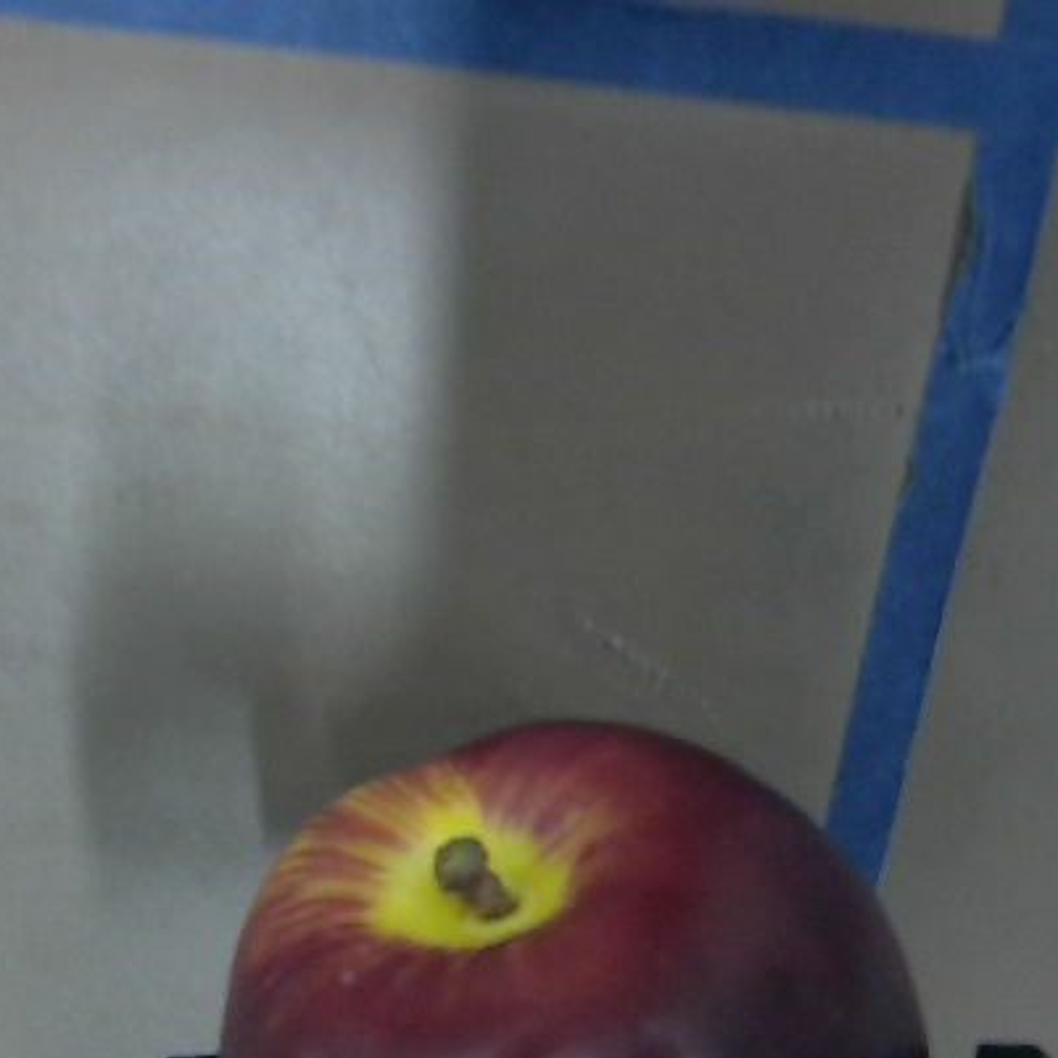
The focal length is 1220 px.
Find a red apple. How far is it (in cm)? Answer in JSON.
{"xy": [571, 1003], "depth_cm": 12.5}
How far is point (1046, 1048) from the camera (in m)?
0.194
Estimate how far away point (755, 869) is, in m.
0.143
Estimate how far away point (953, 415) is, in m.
0.156
